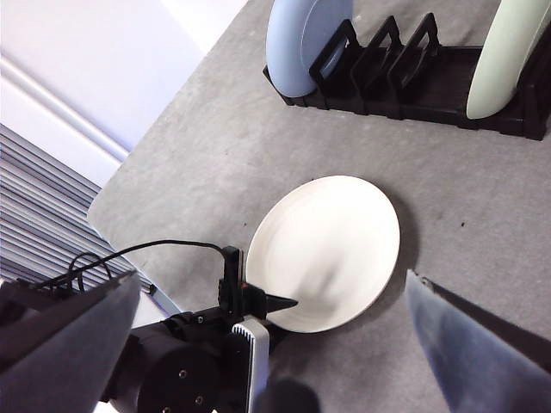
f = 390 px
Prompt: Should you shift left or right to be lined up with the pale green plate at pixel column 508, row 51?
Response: right

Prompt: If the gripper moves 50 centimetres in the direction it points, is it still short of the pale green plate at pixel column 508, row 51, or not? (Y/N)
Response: N

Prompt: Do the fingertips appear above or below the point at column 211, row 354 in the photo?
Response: above

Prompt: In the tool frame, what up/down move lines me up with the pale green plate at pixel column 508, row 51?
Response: up: 7.5 centimetres

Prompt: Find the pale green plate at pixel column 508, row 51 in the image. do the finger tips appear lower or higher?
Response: lower

